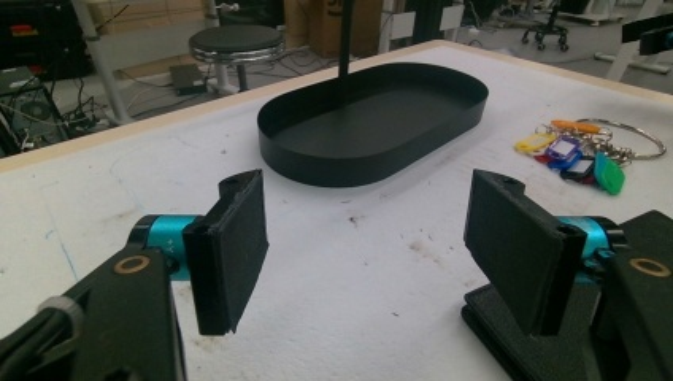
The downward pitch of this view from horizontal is 37 deg.
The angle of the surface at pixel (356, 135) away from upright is 89 deg.
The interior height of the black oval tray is 30 mm.
